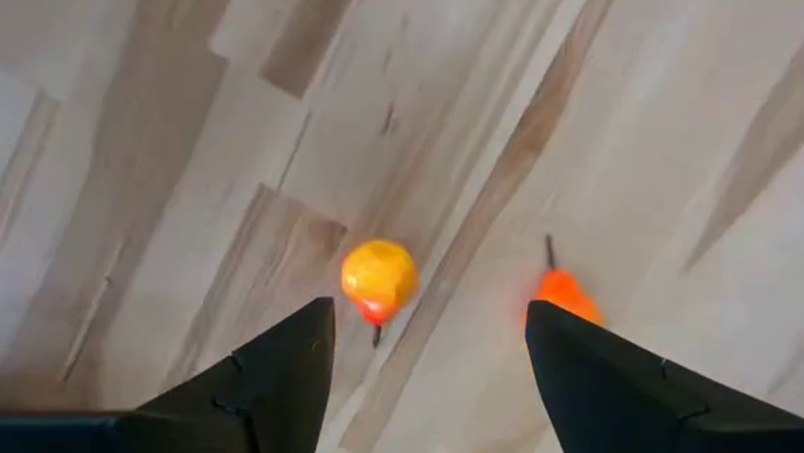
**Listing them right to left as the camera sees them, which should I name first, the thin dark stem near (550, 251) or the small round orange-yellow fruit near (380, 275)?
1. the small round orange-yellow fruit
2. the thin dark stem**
2.

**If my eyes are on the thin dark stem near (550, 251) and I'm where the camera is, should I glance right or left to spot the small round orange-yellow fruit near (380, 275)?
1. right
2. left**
2.

